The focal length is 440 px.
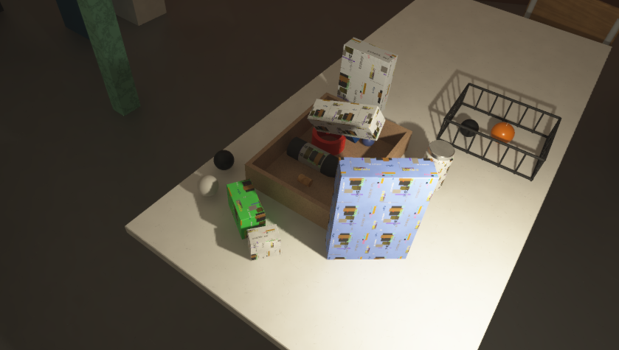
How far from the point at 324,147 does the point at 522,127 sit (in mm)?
678

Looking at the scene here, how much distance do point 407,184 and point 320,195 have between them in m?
0.364

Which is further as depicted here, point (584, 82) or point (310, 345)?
point (584, 82)

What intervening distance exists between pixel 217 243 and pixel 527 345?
4.446 ft

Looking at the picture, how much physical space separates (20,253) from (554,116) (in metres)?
2.104

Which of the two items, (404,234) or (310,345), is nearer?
(310,345)

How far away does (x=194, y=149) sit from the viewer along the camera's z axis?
2347mm

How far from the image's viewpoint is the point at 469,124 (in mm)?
1361

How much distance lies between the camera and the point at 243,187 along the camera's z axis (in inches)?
43.13

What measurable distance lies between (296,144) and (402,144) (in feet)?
0.983

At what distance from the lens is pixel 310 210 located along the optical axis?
1106 millimetres

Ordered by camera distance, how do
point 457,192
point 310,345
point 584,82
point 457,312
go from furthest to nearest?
1. point 584,82
2. point 457,192
3. point 457,312
4. point 310,345

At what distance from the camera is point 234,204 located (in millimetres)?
1058

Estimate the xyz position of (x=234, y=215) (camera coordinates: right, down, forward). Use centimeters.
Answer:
(-18.5, 10.1, 109.2)

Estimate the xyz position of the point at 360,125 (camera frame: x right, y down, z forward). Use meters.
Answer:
(0.133, -0.129, 1.153)

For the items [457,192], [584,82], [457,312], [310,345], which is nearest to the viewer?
[310,345]

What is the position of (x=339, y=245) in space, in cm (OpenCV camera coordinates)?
(6.8, 16.2, 101.5)

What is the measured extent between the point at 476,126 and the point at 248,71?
6.029 feet

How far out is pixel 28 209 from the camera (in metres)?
2.014

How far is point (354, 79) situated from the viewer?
1403 mm

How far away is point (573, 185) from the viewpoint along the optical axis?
7.684 ft

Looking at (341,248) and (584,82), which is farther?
(584,82)

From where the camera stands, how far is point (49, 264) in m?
1.834
